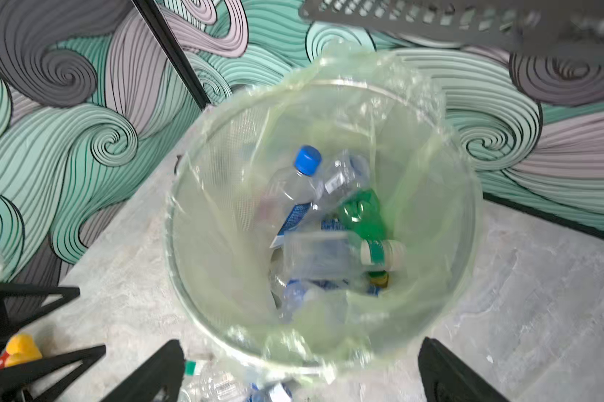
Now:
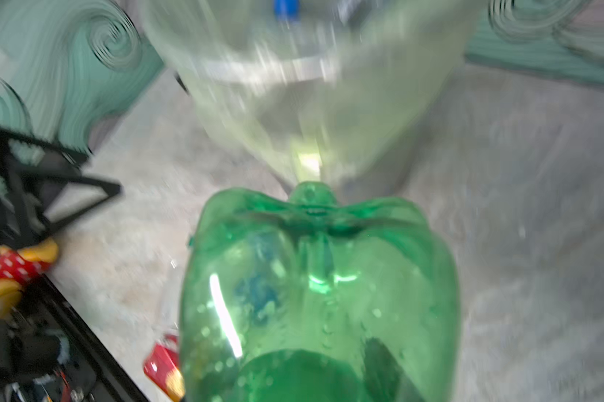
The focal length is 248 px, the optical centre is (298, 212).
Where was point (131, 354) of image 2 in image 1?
out of view
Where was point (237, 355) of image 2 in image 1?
moved
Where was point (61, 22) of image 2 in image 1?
[64, 137]
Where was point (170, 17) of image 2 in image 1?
[186, 245]
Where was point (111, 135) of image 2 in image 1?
[105, 230]
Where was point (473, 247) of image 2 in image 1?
hidden
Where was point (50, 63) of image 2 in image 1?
[50, 172]
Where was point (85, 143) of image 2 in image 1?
[77, 236]
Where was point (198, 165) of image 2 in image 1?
hidden
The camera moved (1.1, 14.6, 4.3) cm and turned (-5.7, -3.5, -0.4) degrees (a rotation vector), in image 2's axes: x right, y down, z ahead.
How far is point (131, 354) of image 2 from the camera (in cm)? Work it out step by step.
Same point in image 1: out of view, so can't triangulate
Depth by eye ≈ 39.0 cm
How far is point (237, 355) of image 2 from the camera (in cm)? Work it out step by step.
Same point in image 1: it moved, so can't triangulate
Depth by eye ≈ 6.1 cm
